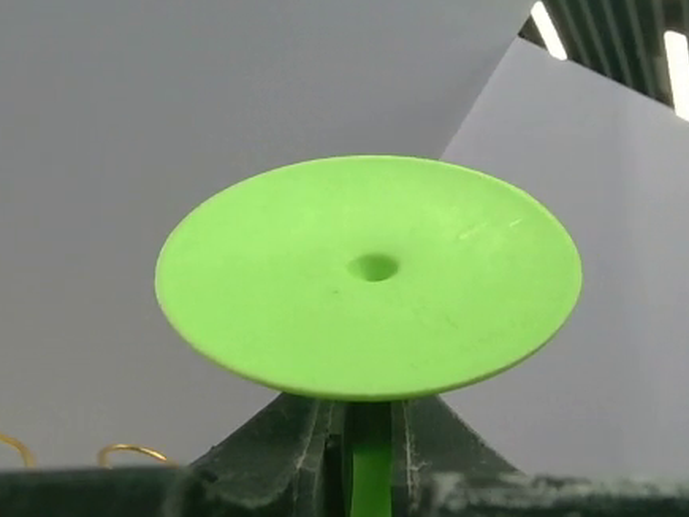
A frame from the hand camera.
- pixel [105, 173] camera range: 67 centimetres
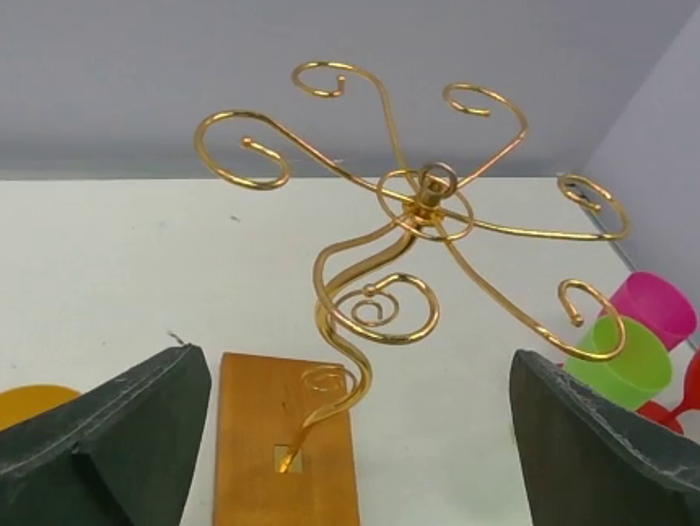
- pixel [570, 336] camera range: 80 centimetres
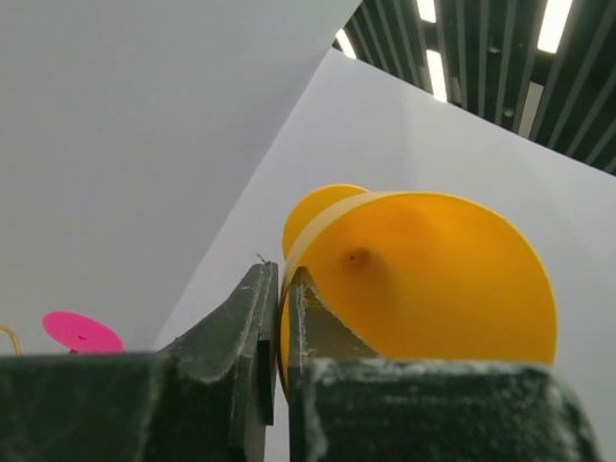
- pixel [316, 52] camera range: 103 centimetres
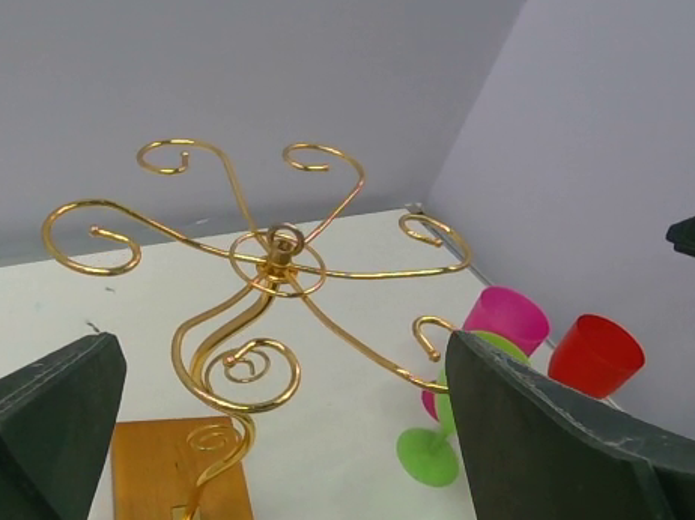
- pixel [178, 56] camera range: 67 centimetres
